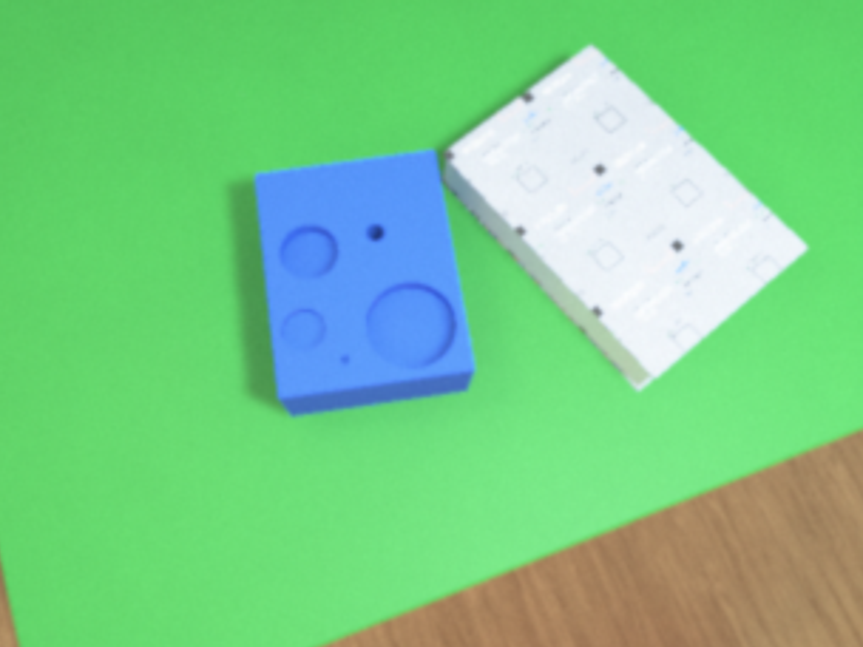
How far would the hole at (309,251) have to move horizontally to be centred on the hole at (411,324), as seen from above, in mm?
Approx. 77 mm.
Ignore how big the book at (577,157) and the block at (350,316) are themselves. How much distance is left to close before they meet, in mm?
Approx. 10 mm.
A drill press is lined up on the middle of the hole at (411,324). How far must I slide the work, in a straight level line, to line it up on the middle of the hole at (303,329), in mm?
Approx. 63 mm.
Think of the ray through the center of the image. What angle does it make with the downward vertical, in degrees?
Approx. 19°.
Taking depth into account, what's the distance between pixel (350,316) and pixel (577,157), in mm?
Approx. 187 mm.
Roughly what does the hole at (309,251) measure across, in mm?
Approx. 36 mm.
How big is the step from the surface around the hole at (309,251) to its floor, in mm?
Approx. 11 mm.
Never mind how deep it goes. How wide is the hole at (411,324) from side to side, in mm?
Approx. 53 mm.
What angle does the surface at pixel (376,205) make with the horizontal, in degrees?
Approx. 0°.
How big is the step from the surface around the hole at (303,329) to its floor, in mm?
Approx. 5 mm.
